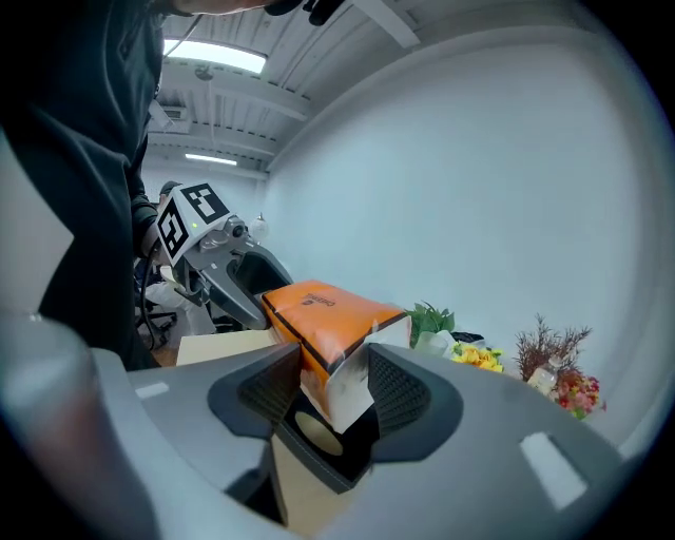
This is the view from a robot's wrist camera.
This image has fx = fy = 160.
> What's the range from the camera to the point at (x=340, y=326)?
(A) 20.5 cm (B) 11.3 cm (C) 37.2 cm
B
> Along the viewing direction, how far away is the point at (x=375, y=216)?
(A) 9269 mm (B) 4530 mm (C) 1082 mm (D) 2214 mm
C
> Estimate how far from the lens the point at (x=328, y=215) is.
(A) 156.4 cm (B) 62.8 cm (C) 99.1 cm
A
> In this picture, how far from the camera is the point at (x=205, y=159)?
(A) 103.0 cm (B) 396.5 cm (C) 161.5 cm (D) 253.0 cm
D
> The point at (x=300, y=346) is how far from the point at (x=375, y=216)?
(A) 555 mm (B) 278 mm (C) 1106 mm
C
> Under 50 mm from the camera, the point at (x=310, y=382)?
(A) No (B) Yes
A
